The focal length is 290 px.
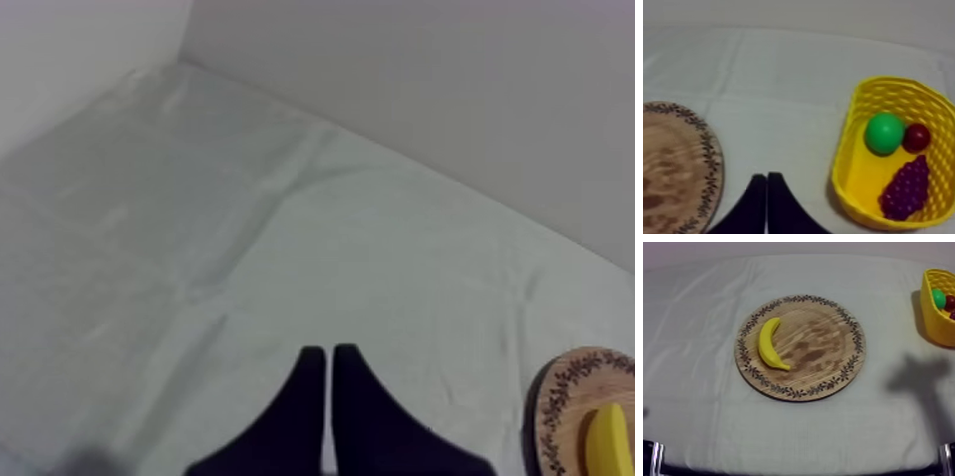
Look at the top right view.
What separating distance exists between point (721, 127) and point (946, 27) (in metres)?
0.521

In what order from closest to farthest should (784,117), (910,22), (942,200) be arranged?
1. (942,200)
2. (784,117)
3. (910,22)

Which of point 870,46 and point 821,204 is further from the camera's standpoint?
point 870,46

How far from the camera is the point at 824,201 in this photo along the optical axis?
0.433 meters

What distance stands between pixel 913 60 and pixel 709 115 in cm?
43.7

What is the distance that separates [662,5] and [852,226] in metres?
0.638

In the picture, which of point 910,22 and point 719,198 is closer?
point 719,198

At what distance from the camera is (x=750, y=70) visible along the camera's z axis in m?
0.567

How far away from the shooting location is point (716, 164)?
45.1 centimetres

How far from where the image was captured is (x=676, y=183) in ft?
1.445

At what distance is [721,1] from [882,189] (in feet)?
1.671

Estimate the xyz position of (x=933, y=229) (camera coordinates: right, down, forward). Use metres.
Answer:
(0.221, 0.181, 0.404)

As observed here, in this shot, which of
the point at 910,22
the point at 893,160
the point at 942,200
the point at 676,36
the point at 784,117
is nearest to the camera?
the point at 942,200

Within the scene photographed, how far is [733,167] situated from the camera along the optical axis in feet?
1.511

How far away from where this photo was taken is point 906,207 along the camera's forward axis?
383mm

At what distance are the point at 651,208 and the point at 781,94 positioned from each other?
311 mm

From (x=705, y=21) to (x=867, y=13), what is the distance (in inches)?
14.78

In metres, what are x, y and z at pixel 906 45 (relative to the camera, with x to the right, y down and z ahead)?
(0.247, -0.164, 0.614)

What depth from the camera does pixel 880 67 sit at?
57.5cm

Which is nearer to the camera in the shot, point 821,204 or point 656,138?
point 821,204

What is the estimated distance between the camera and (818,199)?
0.435 meters

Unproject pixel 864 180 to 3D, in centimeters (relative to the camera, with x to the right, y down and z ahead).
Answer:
(10.6, 10.1, 44.7)

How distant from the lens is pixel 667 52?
598 mm
